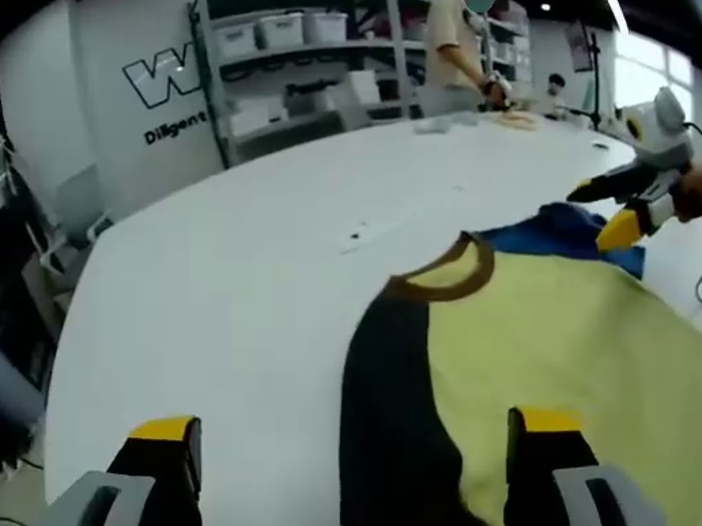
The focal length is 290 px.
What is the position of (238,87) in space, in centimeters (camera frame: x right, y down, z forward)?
(-91.2, -147.7, 195.4)

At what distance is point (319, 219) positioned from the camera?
419mm

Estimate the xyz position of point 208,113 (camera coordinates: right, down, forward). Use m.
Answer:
(-1.136, -1.239, 1.920)

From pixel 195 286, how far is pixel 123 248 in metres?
0.33

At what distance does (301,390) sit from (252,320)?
98 millimetres

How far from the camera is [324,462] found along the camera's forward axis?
0.15 m

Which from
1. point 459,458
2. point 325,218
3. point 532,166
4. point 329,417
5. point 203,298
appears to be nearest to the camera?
point 459,458

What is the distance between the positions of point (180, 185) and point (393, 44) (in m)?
2.09

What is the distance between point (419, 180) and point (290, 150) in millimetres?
491

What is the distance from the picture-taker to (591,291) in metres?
0.23

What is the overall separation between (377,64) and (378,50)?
0.17 m

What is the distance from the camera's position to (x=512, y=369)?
0.19 meters

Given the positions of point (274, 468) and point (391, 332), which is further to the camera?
point (391, 332)

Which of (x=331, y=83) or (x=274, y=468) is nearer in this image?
(x=274, y=468)

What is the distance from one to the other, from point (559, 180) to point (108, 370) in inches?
32.84

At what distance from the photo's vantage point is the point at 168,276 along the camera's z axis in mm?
355

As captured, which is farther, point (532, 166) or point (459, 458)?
point (532, 166)

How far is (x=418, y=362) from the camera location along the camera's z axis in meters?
0.20

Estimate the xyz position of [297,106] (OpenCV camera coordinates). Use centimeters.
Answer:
(-47.7, -143.4, 233.5)

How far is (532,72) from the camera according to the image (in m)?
3.29

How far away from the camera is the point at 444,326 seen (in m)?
0.23

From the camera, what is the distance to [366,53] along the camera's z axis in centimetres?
237.4

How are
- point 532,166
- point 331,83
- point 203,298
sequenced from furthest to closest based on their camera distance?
point 331,83 > point 532,166 > point 203,298
